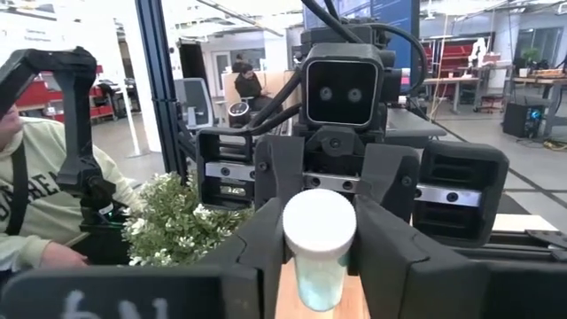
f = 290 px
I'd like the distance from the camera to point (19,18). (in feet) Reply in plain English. Depth: 13 feet.
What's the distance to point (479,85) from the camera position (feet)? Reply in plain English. 16 feet.
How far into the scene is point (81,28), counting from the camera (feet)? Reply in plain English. Roughly 14 feet from the viewpoint.
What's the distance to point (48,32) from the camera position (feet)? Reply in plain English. About 14 feet from the camera.
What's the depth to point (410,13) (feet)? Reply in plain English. 2 feet or so.
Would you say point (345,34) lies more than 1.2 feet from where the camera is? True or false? false
